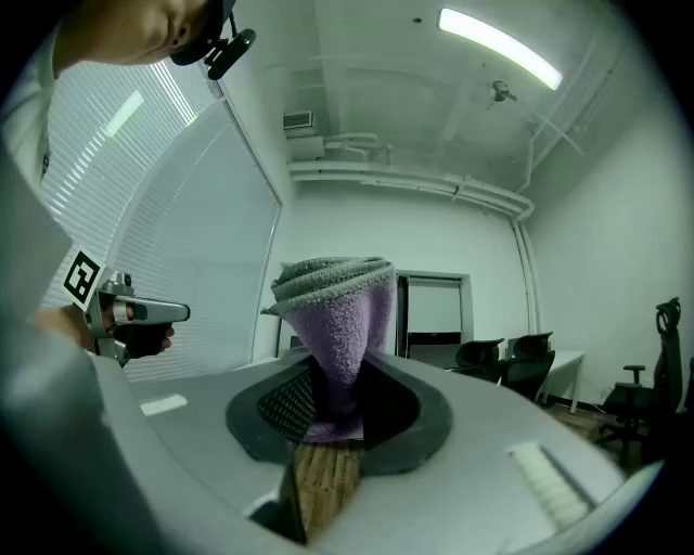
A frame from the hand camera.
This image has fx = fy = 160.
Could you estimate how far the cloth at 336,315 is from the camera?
~85 mm.
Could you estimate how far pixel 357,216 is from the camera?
~1991 mm.
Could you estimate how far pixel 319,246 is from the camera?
~1887 mm.
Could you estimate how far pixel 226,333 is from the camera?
~1048 mm.
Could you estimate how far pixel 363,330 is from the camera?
~94 mm.
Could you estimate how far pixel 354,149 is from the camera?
~1615 mm.
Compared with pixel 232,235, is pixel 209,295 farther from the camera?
No.
